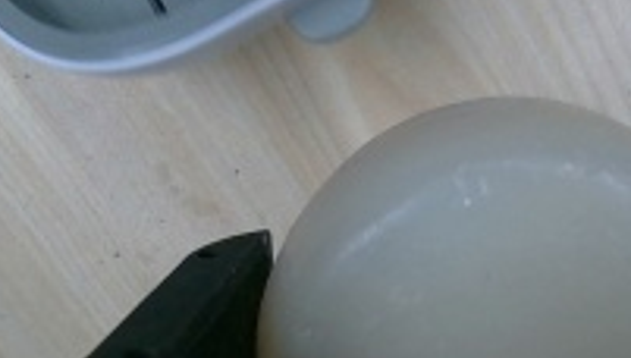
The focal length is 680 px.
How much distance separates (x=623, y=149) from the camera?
7.1 centimetres

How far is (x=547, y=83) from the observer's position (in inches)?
7.78

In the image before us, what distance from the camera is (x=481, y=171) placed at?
0.071 m

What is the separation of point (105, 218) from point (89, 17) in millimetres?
65

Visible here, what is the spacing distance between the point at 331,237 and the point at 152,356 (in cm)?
2.2

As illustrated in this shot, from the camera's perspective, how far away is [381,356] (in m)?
0.076

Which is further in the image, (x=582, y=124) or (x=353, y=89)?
(x=353, y=89)

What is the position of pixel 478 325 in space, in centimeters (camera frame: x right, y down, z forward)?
(1.8, 1.6, 7.3)

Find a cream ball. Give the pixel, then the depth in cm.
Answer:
(522, 343), 7.2 cm

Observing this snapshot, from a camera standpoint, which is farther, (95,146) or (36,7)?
(95,146)

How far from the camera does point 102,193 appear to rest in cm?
21.1

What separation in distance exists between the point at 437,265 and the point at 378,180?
1.2 centimetres

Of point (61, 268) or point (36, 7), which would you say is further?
point (61, 268)

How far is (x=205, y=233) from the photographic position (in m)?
0.211

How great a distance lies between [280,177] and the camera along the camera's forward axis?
207 mm

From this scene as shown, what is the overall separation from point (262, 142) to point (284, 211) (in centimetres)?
2.1

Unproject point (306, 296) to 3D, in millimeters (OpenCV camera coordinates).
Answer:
(-1, 13, 79)

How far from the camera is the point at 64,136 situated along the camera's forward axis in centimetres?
21.0
